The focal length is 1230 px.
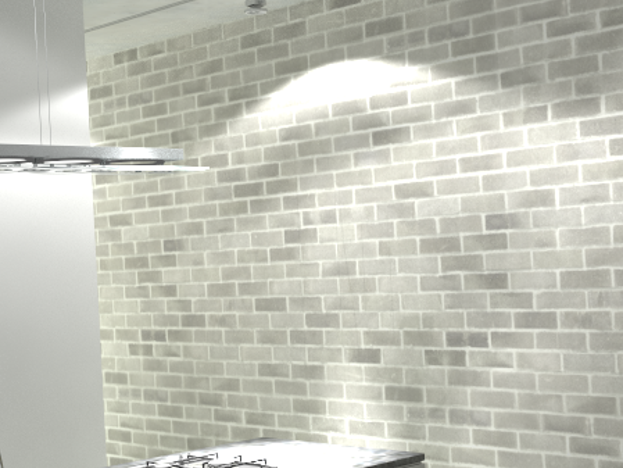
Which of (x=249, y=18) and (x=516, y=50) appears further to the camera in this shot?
(x=249, y=18)

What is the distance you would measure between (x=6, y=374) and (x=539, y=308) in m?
2.31

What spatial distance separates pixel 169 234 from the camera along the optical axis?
718cm

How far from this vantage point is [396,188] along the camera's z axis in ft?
19.1

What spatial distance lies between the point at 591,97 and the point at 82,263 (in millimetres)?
2395

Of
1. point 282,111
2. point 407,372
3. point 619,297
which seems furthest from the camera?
point 282,111

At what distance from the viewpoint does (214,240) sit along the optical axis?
687cm

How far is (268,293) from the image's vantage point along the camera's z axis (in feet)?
21.5

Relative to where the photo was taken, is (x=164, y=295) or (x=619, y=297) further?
(x=164, y=295)

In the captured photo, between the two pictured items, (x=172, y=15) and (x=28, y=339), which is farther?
(x=172, y=15)

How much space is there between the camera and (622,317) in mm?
4908

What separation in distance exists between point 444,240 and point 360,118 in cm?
80

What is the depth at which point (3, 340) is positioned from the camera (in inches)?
213

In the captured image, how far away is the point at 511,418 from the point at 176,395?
8.07ft

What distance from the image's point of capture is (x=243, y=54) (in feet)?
21.8

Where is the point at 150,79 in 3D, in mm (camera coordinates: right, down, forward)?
(-934, -899, 7277)

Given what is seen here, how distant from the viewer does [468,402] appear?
553cm

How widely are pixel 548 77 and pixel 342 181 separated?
1340 millimetres

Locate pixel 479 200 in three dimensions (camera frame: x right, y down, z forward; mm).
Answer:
(749, -149, 5451)

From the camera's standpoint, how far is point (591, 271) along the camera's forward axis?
501cm

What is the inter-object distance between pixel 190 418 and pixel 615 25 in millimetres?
3464

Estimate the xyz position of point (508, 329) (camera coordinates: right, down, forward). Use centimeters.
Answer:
(86, 42, 534)

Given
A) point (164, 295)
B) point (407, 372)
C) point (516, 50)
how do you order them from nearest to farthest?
point (516, 50)
point (407, 372)
point (164, 295)
